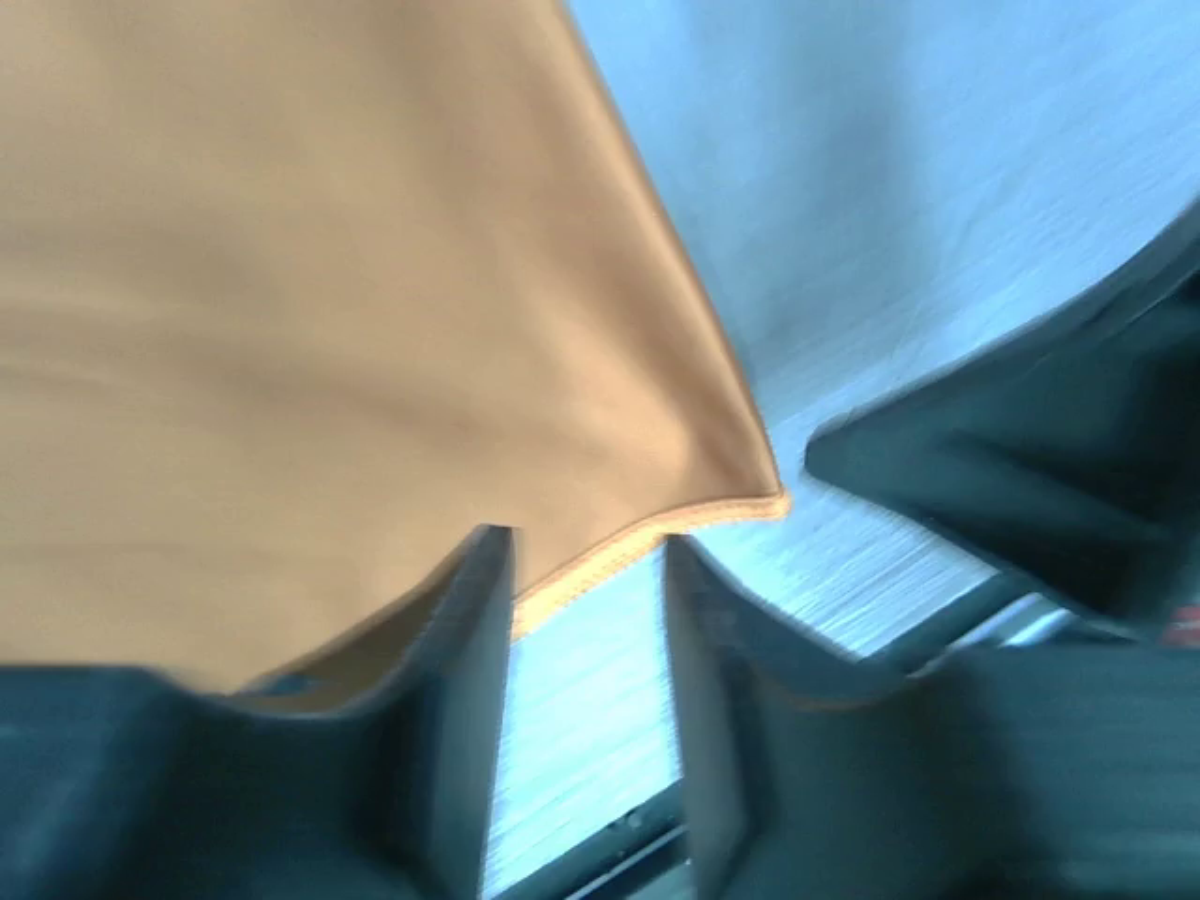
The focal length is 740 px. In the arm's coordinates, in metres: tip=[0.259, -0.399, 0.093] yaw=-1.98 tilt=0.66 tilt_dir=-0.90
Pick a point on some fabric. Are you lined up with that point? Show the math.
Fabric: at (351, 299)
Spot straight below the gripper: (497, 440)
Error right in the picture ≈ -0.038 m
Error up in the picture ≈ 0.043 m
Picture right, in the arm's axes = (cos(yaw), sin(yaw)) = (cos(-1.98), sin(-1.98)) = (-0.398, -0.917)
Picture up, in the arm's axes = (-sin(yaw), cos(yaw)) = (0.917, -0.398)
Move = error right × picture right + error up × picture up = -0.038 × (-0.398, -0.917) + 0.043 × (0.917, -0.398) = (0.055, 0.018) m
Target = tip + move = (0.259, -0.399) + (0.055, 0.018) = (0.314, -0.381) m
Length of the move = √(0.055² + 0.018²) = 0.058 m
Lined up (within 0.02 m)? 0.058 ≥ 0.02, so no
